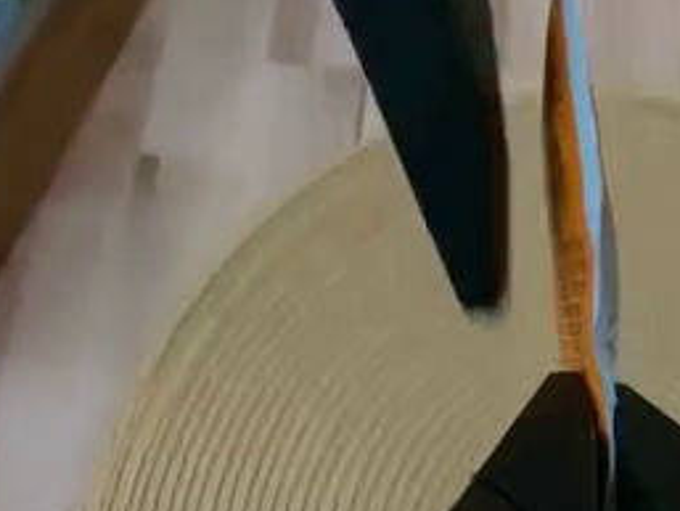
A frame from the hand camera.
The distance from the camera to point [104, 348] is 13.3 in.
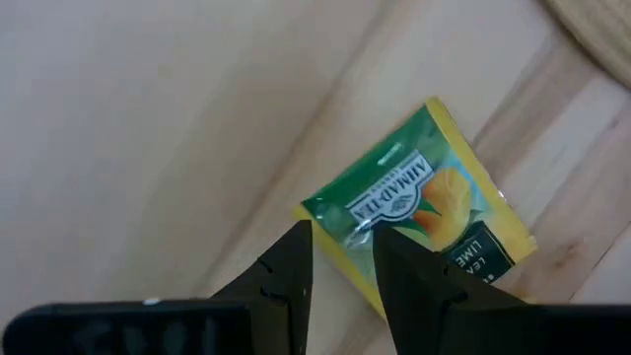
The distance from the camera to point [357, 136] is 4.5 in.
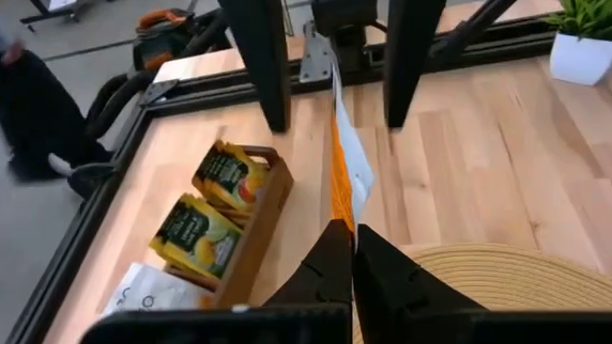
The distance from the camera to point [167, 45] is 58.8 in.
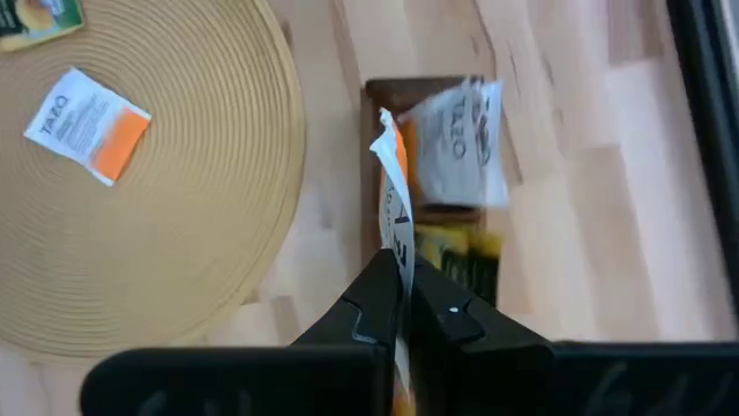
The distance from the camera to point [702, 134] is 10.4 in.
